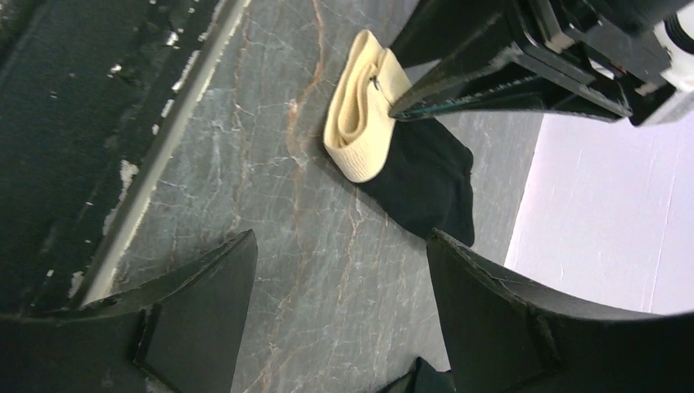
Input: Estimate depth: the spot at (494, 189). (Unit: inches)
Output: About 20.5 in.
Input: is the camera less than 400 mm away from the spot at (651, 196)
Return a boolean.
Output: false
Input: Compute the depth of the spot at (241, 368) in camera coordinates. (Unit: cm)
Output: Around 17.0 cm.
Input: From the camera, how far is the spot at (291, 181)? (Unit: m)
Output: Depth: 0.175 m.
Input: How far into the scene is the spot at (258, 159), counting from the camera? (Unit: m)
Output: Roughly 0.156 m from the viewpoint.
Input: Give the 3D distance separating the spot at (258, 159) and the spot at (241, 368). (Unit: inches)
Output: About 4.0 in, straight-line.
